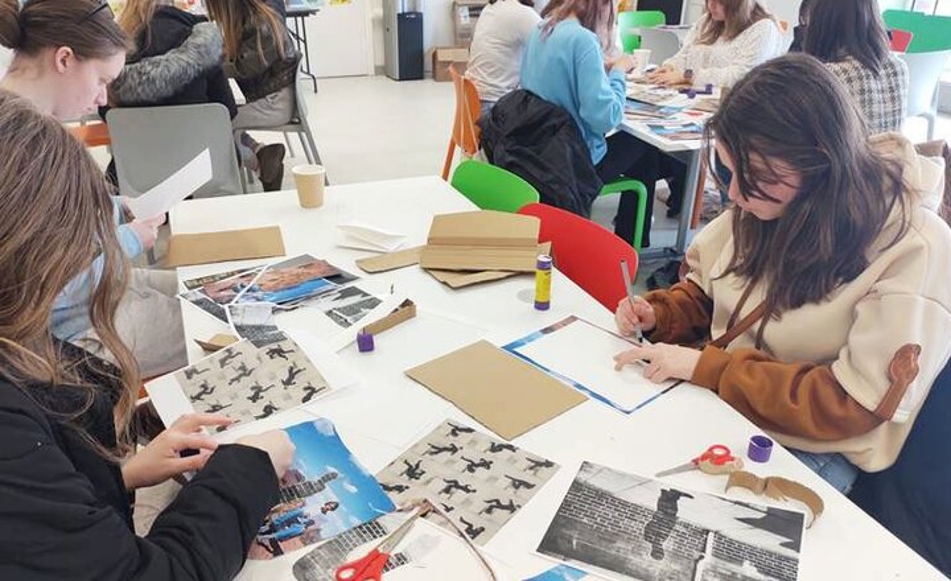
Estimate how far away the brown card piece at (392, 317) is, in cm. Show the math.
Opposite edges: (369, 334), (415, 303)
True size ≈ 10.7 cm
Size in pixels = √((415 - 369)² + (334 - 303)²) = 55 px
Focal length ≈ 700 px
Depth = focal length · true size / size in pixels = 700 · 10.7 / 55 = 136.2 cm
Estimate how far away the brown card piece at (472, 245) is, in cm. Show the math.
Opposite edges: (422, 247), (540, 250)
True size ≈ 26.9 cm
Size in pixels = √((540 - 422)² + (250 - 247)²) = 118 px
Depth = focal length · true size / size in pixels = 700 · 26.9 / 118 = 159.6 cm
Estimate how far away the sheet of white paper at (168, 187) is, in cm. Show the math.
Opposite edges: (132, 216), (211, 164)
True size ≈ 22.6 cm
Size in pixels = √((211 - 132)² + (216 - 164)²) = 95 px
Depth = focal length · true size / size in pixels = 700 · 22.6 / 95 = 166.5 cm
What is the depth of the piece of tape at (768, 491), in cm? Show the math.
Opposite edges: (729, 473), (823, 511)
True size ≈ 13.6 cm
Size in pixels = √((823 - 729)² + (511 - 473)²) = 101 px
Depth = focal length · true size / size in pixels = 700 · 13.6 / 101 = 94.3 cm
